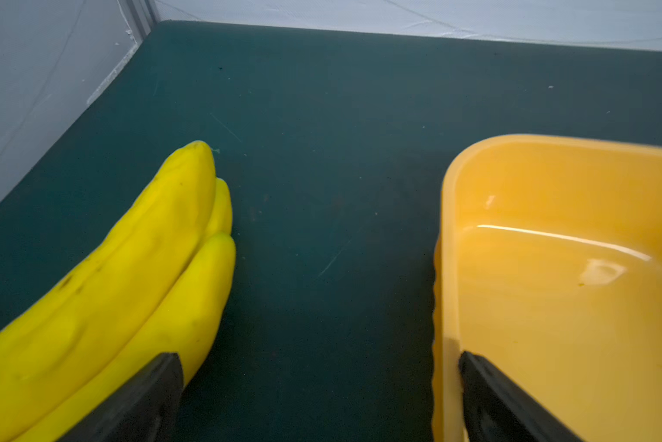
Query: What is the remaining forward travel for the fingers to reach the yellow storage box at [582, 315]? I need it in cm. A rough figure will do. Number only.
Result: 6
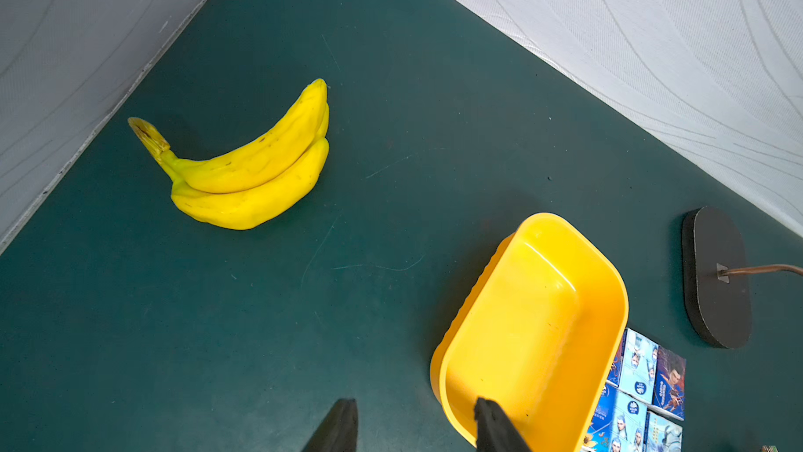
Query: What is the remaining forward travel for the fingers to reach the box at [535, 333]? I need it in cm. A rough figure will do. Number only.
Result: 22
